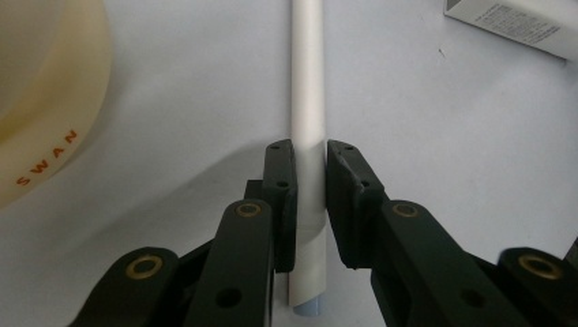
From the viewpoint of this photo, the white tube at <306, 146> is 9.6 cm away.
Between the spot at pixel <496, 162> and the spot at pixel <353, 180>, the nearer to the camera turns out to be the spot at pixel <353, 180>.
Seen from the camera, the spot at pixel <411, 149> lies at a depth of 13.0 cm.
The spot at pixel <404, 14> sits 14.0 cm from the camera.
The spot at pixel <502, 86> lies at roughly 15.3 cm from the camera.
When the spot at pixel <86, 232> and the spot at pixel <520, 179> are compared by distance to the camera, the closer is the spot at pixel <86, 232>.
